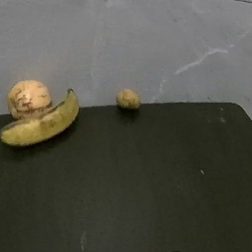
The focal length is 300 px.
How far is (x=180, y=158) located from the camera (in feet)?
1.116

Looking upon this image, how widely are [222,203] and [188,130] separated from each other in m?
0.123

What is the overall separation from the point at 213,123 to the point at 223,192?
0.126 metres

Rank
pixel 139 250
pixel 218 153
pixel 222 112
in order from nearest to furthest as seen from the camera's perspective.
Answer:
pixel 139 250, pixel 218 153, pixel 222 112

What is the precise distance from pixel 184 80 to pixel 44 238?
0.943ft

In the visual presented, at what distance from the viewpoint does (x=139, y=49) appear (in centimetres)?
38.5

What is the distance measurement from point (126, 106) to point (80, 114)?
0.202 ft

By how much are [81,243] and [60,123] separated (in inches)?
6.03

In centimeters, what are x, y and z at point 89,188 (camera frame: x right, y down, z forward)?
(-3.6, 6.2, 29.6)

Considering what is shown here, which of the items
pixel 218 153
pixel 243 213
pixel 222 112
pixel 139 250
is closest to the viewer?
pixel 139 250

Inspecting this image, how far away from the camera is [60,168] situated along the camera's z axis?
31.6 centimetres

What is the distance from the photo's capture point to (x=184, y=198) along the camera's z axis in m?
0.292

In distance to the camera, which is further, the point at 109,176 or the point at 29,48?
the point at 29,48

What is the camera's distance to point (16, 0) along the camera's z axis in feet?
1.040

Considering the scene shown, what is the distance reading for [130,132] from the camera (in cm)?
37.4

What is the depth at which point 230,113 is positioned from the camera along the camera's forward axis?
427 millimetres

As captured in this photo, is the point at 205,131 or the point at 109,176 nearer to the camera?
the point at 109,176

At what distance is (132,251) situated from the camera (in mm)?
240

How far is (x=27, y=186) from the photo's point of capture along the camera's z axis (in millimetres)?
292

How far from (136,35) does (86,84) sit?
0.095 meters

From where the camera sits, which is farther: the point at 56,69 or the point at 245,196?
the point at 56,69

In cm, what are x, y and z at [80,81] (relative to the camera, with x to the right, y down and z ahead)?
(-5.9, -6.0, 39.6)

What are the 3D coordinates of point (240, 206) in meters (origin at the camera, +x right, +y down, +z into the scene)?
(0.120, 0.077, 0.287)
